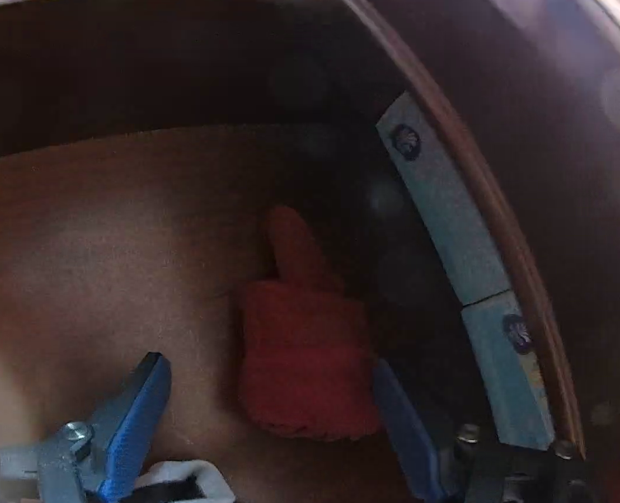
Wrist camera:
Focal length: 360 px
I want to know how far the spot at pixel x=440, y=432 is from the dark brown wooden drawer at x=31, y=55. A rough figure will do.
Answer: My estimate is 0.15 metres.
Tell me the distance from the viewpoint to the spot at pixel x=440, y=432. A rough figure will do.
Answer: Its depth is about 0.08 metres.
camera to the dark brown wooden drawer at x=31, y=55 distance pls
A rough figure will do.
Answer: Maybe 0.07 metres.
